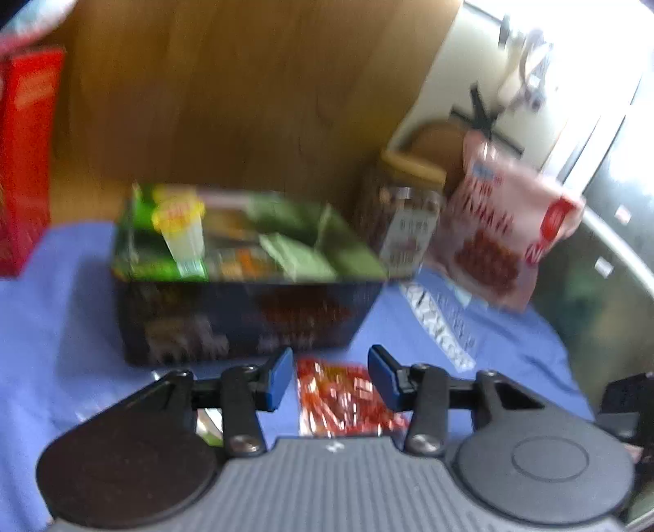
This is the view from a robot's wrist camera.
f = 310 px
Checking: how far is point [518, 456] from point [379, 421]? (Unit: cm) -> 18.8 centimeters
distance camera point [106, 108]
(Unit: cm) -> 20.4 centimeters
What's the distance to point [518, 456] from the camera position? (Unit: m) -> 0.048 meters
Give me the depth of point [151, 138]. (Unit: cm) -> 25.3 centimeters
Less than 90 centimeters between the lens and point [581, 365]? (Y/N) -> Y
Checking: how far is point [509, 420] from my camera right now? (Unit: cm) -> 6.2 centimeters
